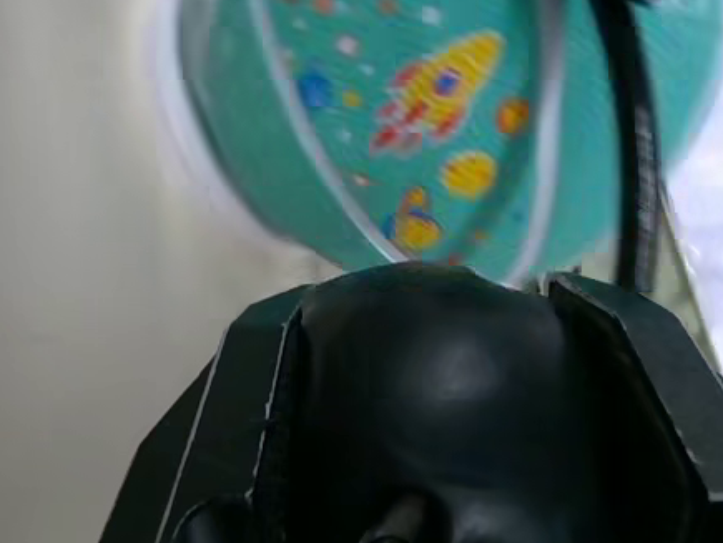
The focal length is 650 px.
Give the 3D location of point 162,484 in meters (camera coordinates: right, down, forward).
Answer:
(-0.019, 0.020, 0.061)

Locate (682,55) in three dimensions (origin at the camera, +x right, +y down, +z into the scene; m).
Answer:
(0.100, -0.067, 0.197)

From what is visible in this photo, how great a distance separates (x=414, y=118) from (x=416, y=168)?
0.01 m

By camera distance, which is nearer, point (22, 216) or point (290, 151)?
point (22, 216)

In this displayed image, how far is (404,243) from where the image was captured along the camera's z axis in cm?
20.2

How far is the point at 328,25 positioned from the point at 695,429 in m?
0.15

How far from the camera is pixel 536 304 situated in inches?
3.17

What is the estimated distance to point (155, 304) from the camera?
19.9cm

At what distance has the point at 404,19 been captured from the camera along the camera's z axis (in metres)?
0.18

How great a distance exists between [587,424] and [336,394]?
0.03 meters

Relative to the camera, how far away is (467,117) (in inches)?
7.11

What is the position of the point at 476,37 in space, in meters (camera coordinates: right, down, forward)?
(0.032, -0.064, 0.176)

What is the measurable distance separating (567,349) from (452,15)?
12.7 cm

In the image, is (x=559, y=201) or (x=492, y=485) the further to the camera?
(x=559, y=201)

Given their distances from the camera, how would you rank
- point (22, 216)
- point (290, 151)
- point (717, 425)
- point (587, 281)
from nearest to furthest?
point (717, 425)
point (587, 281)
point (22, 216)
point (290, 151)

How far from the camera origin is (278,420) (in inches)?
2.69

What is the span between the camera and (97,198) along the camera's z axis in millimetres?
189

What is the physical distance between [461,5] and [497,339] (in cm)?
13.0

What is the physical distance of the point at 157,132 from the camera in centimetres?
21.4

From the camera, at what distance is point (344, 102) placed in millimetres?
185

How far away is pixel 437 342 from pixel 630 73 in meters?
0.15

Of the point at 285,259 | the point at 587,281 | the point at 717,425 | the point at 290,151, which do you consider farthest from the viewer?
the point at 285,259

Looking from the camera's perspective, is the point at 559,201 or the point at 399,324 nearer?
the point at 399,324
